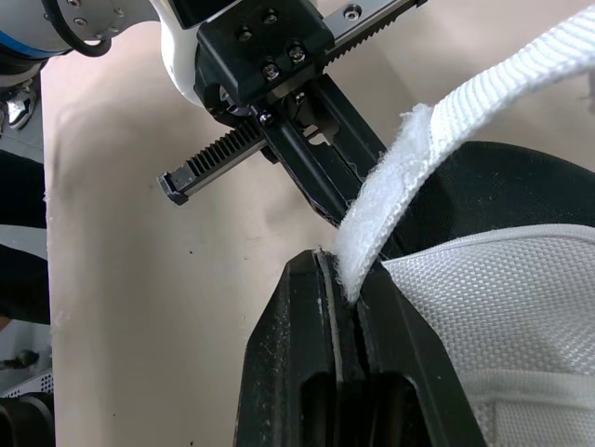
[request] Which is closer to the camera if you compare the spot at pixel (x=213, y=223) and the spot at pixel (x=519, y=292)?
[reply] the spot at pixel (x=519, y=292)
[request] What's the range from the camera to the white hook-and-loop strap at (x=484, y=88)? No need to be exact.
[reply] about 7cm
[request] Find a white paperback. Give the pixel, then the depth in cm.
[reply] There isn't a white paperback in this view.
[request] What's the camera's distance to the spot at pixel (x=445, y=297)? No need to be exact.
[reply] about 8cm
